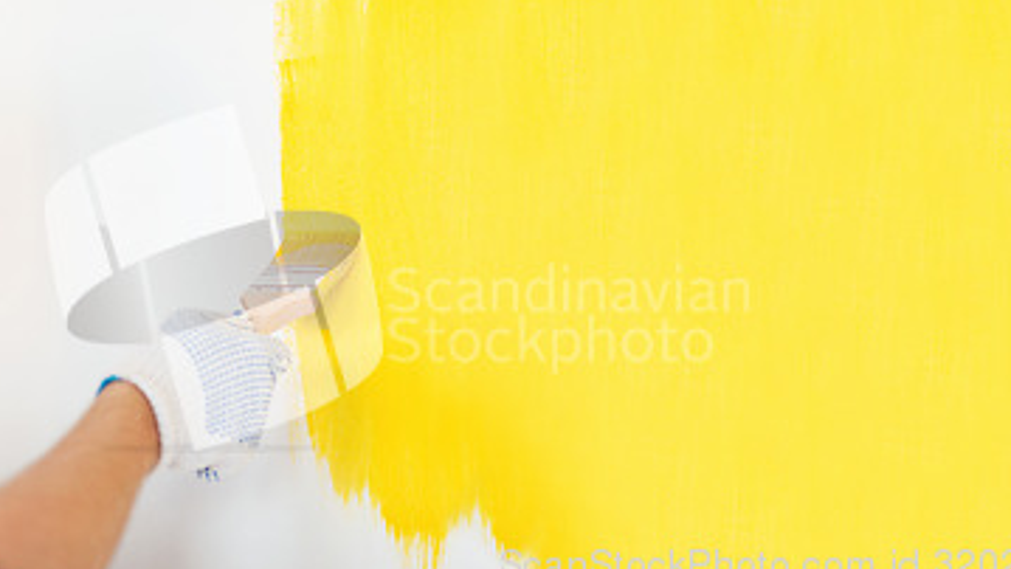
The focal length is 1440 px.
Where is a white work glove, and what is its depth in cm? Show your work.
Pixel: (209, 390)
Endpoints: (176, 471), (240, 314)
Size in pixels = sqrt((240 - 176)**2 + (471 - 314)**2) = 170 px
True size ~ 10.5 cm
Depth = focal length * true size / size in pixels = 1440 * 10.5 / 170 = 88.9 cm
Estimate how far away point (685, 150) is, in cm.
88.4
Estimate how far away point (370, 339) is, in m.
0.930
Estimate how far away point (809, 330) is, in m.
0.886
